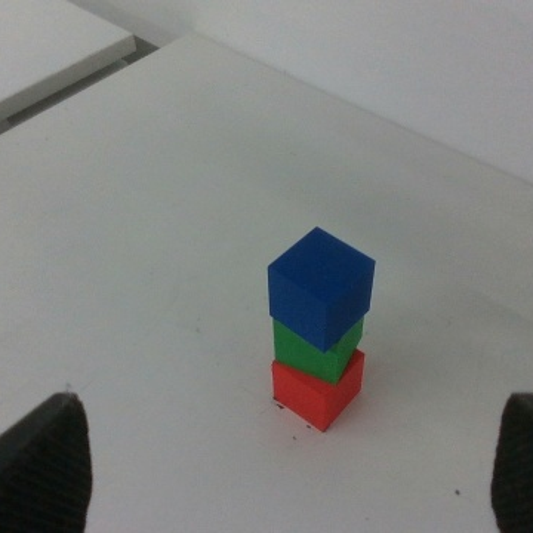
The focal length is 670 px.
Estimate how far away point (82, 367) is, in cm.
56.5
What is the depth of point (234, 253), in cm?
63.5
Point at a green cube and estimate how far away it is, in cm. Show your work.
Location: (320, 363)
Opposite edges: (276, 352), (355, 350)
Size in pixels = sqrt((355 - 276)**2 + (352 - 350)**2) = 79 px
Actual size ~ 5.6 cm
Distance = focal length * actual size / size in pixels = 670 * 5.6 / 79 = 47.5 cm
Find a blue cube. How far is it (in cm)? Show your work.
Location: (323, 273)
Opposite edges: (279, 257), (362, 316)
Size in pixels = sqrt((362 - 279)**2 + (316 - 257)**2) = 102 px
Actual size ~ 6.7 cm
Distance = focal length * actual size / size in pixels = 670 * 6.7 / 102 = 44.0 cm
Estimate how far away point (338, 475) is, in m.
0.492
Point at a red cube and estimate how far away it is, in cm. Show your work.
Location: (317, 399)
Opposite edges: (276, 399), (359, 387)
Size in pixels = sqrt((359 - 276)**2 + (399 - 387)**2) = 84 px
Actual size ~ 6.6 cm
Distance = focal length * actual size / size in pixels = 670 * 6.6 / 84 = 52.6 cm
